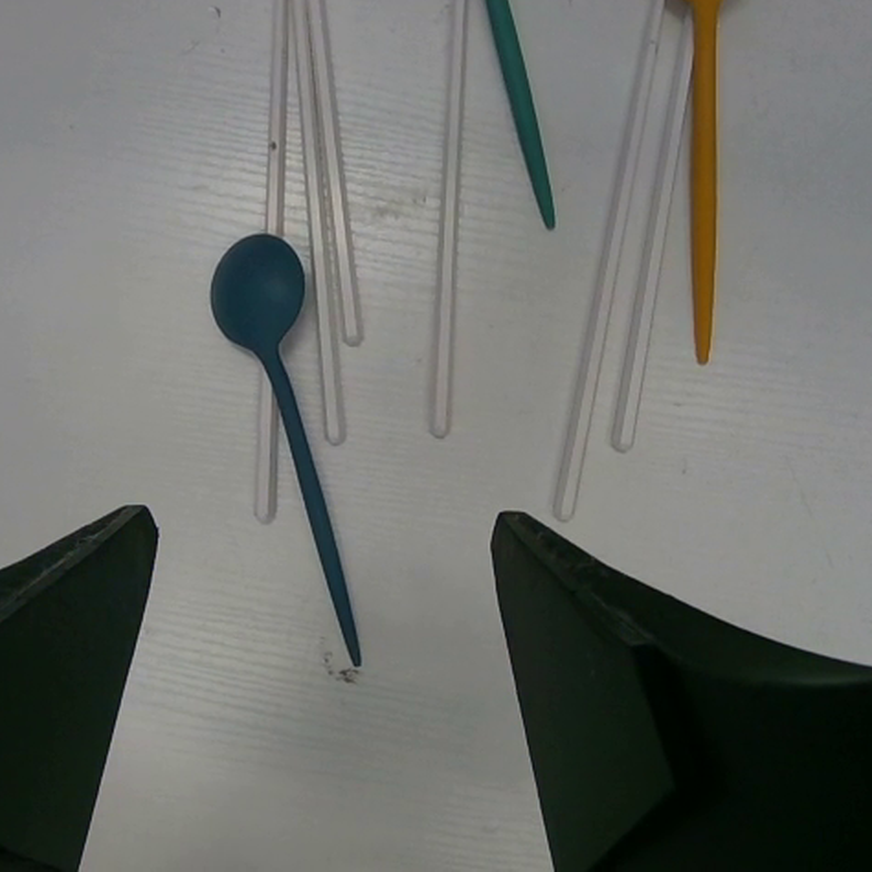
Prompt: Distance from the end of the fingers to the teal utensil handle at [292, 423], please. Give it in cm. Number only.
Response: 13.5

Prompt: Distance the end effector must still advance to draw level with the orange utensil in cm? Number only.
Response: 19.6

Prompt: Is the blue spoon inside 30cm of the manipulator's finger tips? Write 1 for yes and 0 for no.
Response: 1

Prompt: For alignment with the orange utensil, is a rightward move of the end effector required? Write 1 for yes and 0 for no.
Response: 1

